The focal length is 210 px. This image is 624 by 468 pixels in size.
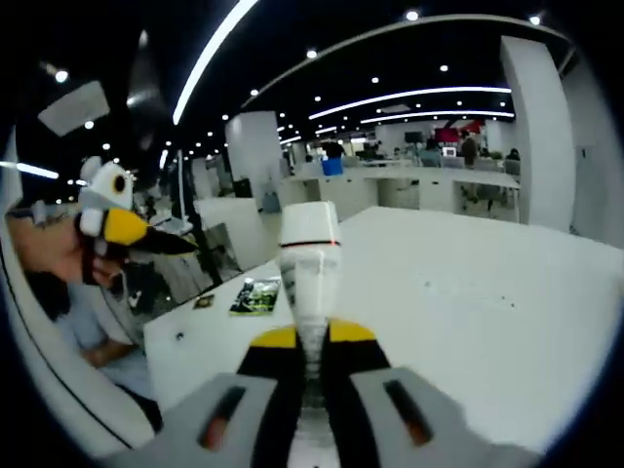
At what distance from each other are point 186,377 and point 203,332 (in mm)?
112

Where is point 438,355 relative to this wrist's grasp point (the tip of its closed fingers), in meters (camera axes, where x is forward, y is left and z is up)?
(0.084, -0.167, -0.122)

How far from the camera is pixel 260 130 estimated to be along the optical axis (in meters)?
4.04

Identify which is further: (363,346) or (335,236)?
(335,236)

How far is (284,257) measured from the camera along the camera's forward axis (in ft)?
0.39

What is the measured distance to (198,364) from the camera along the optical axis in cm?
26.1

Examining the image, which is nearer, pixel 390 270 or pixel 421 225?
pixel 390 270

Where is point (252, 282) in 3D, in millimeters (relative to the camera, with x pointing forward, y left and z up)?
(473, 150, -123)

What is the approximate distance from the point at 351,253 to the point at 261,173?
4.05 m

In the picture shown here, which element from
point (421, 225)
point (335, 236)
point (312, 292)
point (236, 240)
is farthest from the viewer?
point (236, 240)

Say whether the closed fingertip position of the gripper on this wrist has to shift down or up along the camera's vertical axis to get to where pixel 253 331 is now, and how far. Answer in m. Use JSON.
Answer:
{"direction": "down", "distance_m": 0.126}

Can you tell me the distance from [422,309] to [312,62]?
4221mm

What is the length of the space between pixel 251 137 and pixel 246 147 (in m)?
0.26

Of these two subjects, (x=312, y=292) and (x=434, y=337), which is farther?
(x=434, y=337)

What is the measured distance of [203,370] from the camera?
0.814ft

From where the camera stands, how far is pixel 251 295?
42.6cm

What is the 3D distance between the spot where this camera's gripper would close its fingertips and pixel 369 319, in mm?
223

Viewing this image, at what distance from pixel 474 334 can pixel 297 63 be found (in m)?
4.26

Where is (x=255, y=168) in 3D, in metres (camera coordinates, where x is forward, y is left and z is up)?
(4.074, 1.219, 1.351)

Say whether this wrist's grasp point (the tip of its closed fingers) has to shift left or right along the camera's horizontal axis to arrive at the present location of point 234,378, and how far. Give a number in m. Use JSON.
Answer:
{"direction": "left", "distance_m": 0.039}

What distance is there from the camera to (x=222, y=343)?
306mm

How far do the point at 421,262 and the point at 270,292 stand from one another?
0.34m

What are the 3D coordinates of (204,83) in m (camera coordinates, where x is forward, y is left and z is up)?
(2.624, 2.019, 2.748)

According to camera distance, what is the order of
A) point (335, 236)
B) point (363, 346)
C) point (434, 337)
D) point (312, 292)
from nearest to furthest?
point (363, 346), point (312, 292), point (335, 236), point (434, 337)

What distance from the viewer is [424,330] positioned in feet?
0.86

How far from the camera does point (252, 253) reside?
2.16 m

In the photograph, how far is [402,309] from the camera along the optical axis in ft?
1.03
